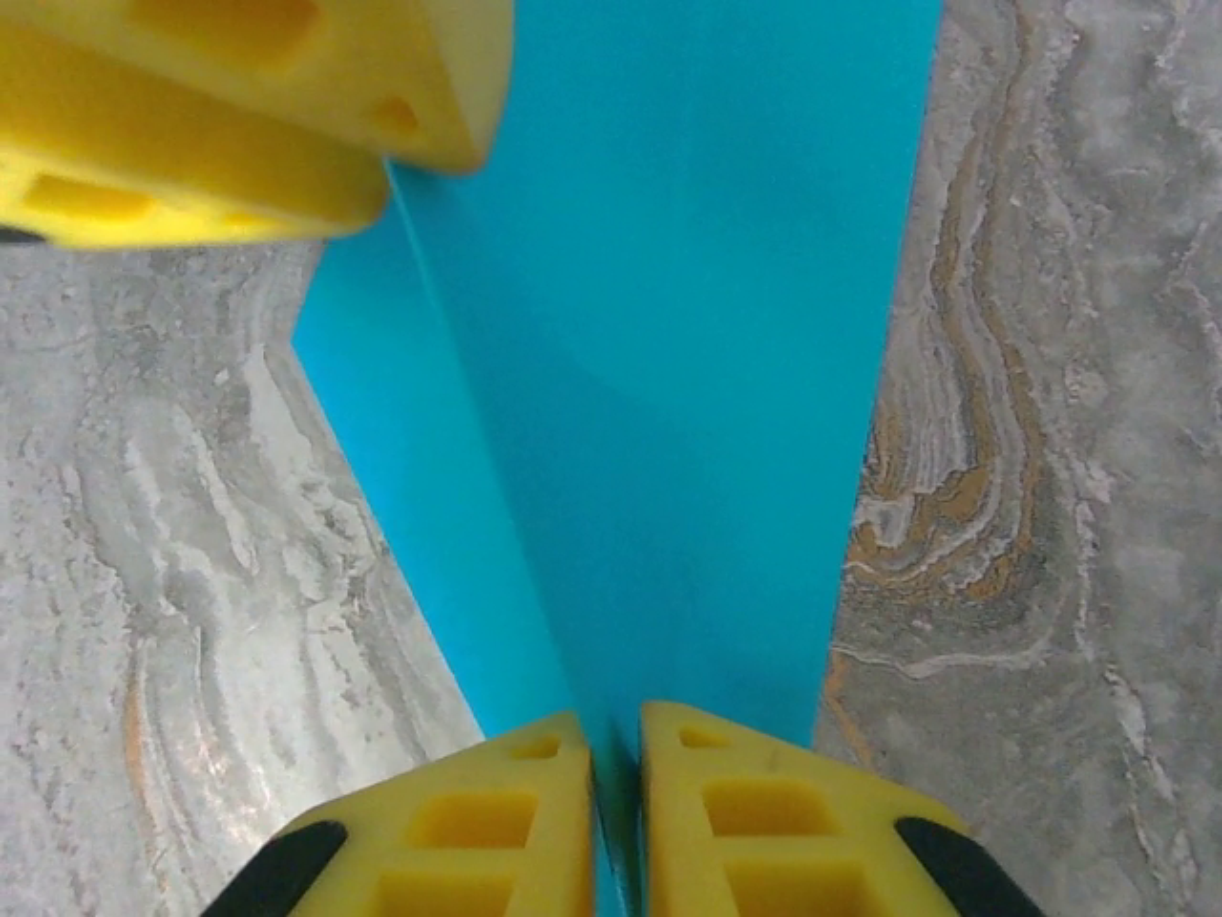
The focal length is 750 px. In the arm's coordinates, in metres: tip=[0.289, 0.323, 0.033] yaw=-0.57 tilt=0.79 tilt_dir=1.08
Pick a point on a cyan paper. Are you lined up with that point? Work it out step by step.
Cyan paper: at (669, 383)
Going straight down, the gripper lands at: (621, 741)
Error right in the image: about 0.008 m
Error up in the image: about 0.051 m
Image right, in the arm's axes = (cos(yaw), sin(yaw)) = (cos(-0.57), sin(-0.57)) = (0.842, -0.540)
Image up, in the arm's axes = (-sin(yaw), cos(yaw)) = (0.540, 0.842)
Move = error right * image right + error up * image up = 0.008 * (0.842, -0.540) + 0.051 * (0.540, 0.842) = (0.034, 0.039) m
New position = tip + move = (0.289, 0.323) + (0.034, 0.039) = (0.323, 0.362) m
Distance to move = sqrt(0.034^2 + 0.039^2) = 0.052 m
Lined up (within 0.02 m)? 0.052 >= 0.02, so no
